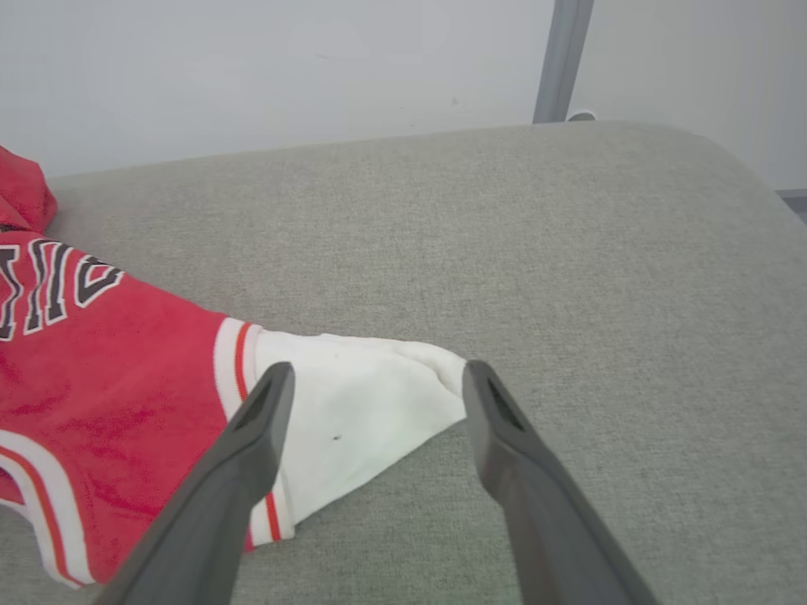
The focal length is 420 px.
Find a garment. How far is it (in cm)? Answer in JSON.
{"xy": [42, 385], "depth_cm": 19.8}
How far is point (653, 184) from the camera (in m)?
0.30
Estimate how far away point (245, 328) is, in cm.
19.3
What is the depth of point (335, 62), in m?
0.47
